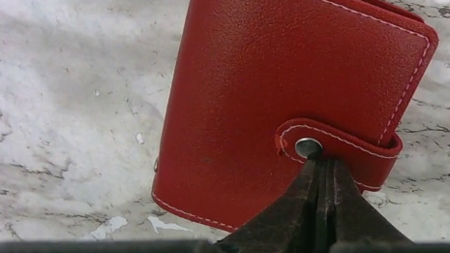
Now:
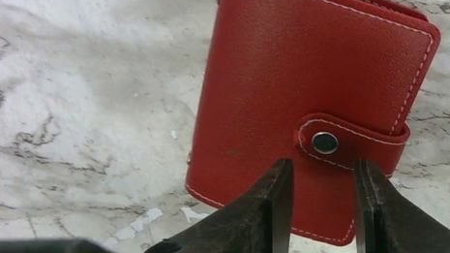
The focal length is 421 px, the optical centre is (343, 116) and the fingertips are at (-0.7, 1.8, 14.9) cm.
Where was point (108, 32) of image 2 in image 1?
[66, 22]
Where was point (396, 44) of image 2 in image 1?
[389, 46]
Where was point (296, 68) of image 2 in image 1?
[277, 74]
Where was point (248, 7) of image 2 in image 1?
[225, 1]
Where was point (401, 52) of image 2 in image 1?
[394, 56]
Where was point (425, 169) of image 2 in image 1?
[414, 184]
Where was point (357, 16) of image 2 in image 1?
[348, 15]
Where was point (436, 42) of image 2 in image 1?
[434, 46]
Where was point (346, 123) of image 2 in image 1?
[333, 130]
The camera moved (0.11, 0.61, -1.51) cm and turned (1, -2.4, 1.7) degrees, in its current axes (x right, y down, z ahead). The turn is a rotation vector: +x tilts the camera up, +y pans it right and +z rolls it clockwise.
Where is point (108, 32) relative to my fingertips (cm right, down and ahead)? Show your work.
Same point in image 1: (66, 22)
Lens distortion: small
Corrected for the turn = (66, 22) rotated by (-1, 2.4, -1.7) degrees = (89, 40)
Disparity in x = 89 - 108 = -19 px
Pixels from centre = 89 - 343 = -254 px
Depth = (focal length · move right - pixels from centre · move ahead) / disparity = (421 · 0.11 - (-254) · (-1.51)) / (-19) = (46.31 - 383.54) / (-19) = -337.23 / (-19) = 17.7 cm
Right of the camera = (x - centre x) · depth / focal length = (108 - 343) · 17.7 / 421 = -9.9 cm
Down from the camera = (y - centre y) · depth / focal length = (32 - 116) · 17.7 / 421 = -3.5 cm
Offset = (right, down, depth) - fingertips = (-9.9, -3.5, 17.7) - (-0.7, 1.8, 14.9) = (-9.2, -5.3, 2.8) cm
Would the fingertips close on that exact spot? no
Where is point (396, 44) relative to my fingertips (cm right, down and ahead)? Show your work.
Same point in image 1: (389, 46)
Lens distortion: small
Corrected for the turn = (389, 46) rotated by (-1, 2.4, -1.7) degrees = (405, 52)
Disparity in x = 405 - 396 = 9 px, too small to triangulate
Depth by eye ≈ 13.8 cm
Right of the camera = (x - centre x) · depth / focal length = (396 - 343) · 13.8 / 421 = 1.7 cm
Down from the camera = (y - centre y) · depth / focal length = (44 - 116) · 13.8 / 421 = -2.4 cm
Offset = (right, down, depth) - fingertips = (1.7, -2.4, 13.8) - (-0.7, 1.8, 14.9) = (2.4, -4.2, -1.1) cm
Would the fingertips close on that exact spot? no
